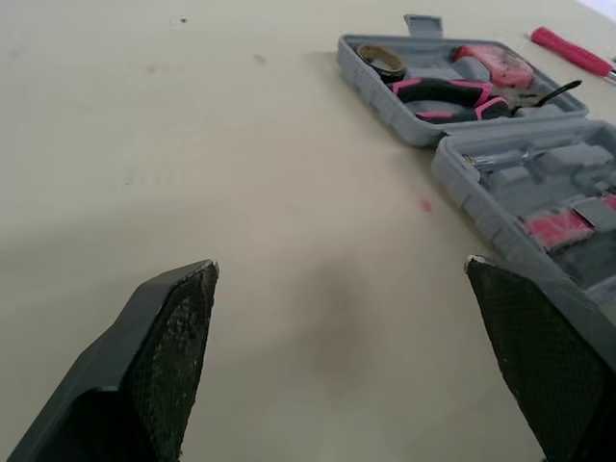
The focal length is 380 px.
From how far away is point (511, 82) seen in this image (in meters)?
0.322

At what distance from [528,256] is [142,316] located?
0.570 ft

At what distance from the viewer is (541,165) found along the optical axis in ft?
0.825

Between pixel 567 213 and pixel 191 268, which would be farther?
pixel 567 213

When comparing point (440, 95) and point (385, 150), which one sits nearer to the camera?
point (385, 150)

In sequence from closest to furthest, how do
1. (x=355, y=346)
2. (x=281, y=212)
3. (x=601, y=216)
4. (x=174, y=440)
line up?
(x=174, y=440) < (x=355, y=346) < (x=281, y=212) < (x=601, y=216)

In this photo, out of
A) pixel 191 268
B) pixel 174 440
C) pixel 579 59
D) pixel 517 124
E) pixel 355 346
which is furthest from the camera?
pixel 579 59

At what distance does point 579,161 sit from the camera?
25.6cm

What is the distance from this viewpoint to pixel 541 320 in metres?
0.071

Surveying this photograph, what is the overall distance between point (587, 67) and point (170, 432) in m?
0.559

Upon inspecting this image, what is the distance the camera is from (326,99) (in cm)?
25.1

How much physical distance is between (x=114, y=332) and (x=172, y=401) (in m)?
0.017

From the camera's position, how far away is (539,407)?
0.236ft

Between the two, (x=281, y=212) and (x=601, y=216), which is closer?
(x=281, y=212)

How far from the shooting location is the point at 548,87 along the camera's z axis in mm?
326

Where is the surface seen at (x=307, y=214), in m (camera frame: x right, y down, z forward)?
(-0.002, -0.010, 0.182)

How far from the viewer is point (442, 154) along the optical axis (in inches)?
8.38

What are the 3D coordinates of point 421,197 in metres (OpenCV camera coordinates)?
(0.061, -0.020, 0.210)

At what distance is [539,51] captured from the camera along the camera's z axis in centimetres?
44.6

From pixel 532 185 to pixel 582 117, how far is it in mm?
117

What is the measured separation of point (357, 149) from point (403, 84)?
73 mm

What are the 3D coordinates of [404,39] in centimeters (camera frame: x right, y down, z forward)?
(7.7, -16.2, 31.1)

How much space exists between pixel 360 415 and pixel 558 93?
11.70 inches
